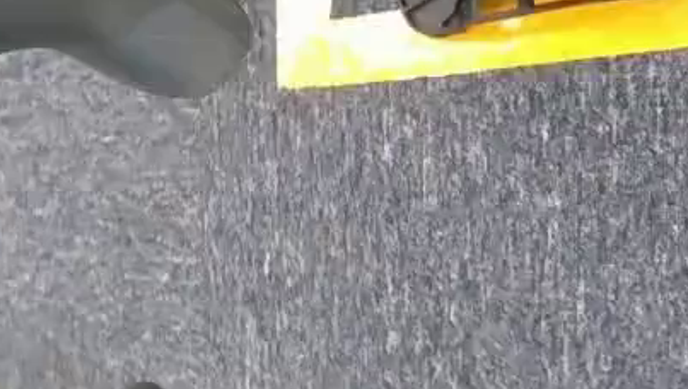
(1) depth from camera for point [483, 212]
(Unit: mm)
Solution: 580 mm
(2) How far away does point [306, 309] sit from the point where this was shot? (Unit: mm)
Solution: 656 mm
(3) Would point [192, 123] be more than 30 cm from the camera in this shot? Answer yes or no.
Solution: yes
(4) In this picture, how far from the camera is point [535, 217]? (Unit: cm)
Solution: 56.1 cm
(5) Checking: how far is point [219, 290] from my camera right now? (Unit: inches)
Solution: 27.7 in
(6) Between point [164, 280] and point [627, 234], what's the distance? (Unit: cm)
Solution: 43.1 cm
